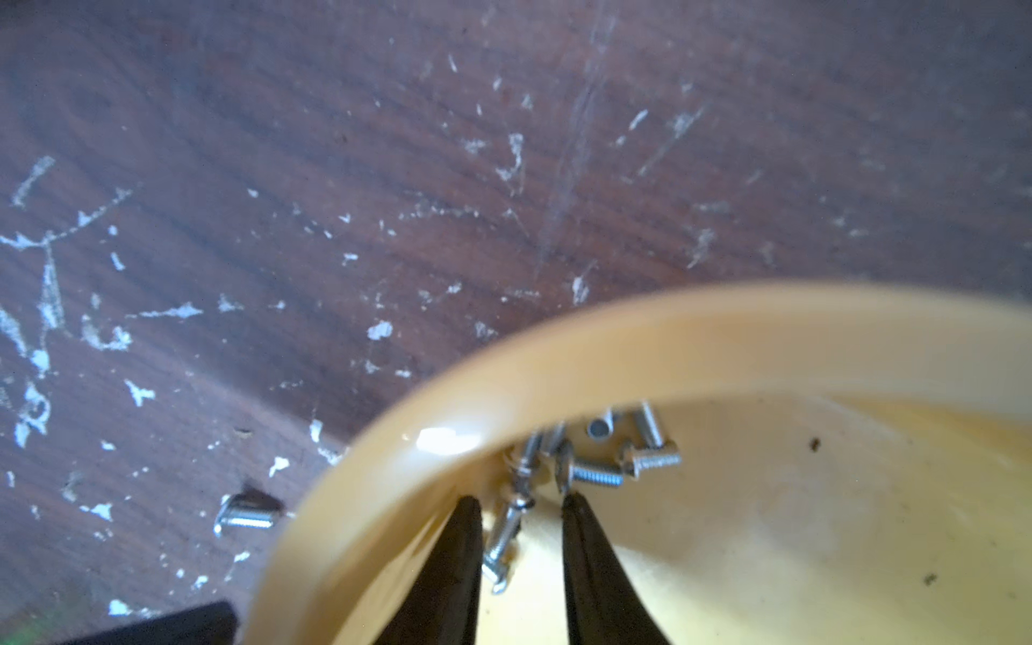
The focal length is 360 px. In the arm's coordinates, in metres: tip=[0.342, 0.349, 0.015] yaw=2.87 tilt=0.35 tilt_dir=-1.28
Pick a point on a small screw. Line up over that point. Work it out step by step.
Small screw: pixel (636, 460)
Spot straight below the gripper: (518, 520)
Error right in the picture ≈ 0.029 m
Error up in the picture ≈ 0.019 m
Picture right, in the arm's axes = (cos(yaw), sin(yaw)) = (cos(2.87), sin(2.87)) = (-0.963, 0.268)
Picture up, in the arm's axes = (-sin(yaw), cos(yaw)) = (-0.268, -0.963)
Move = error right × picture right + error up × picture up = 0.029 × (-0.963, 0.268) + 0.019 × (-0.268, -0.963) = (-0.033, -0.011) m
Target = tip + move = (0.342, 0.349) + (-0.033, -0.011) = (0.309, 0.338) m
Length of the move = √((-0.033)² + (-0.011)²) = 0.035 m
Already lined up (within 0.02 m)? 0.035 ≥ 0.02, so no
